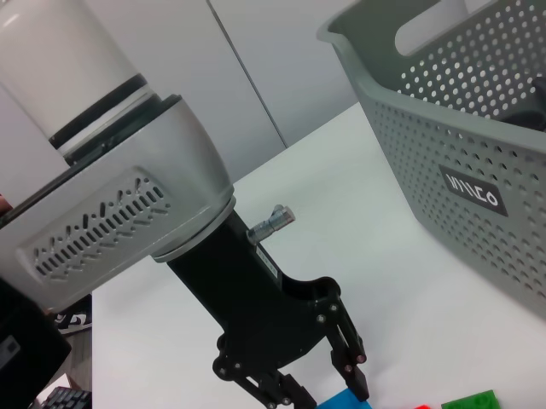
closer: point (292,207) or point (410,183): point (410,183)
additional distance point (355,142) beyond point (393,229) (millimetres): 182
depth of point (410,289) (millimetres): 414
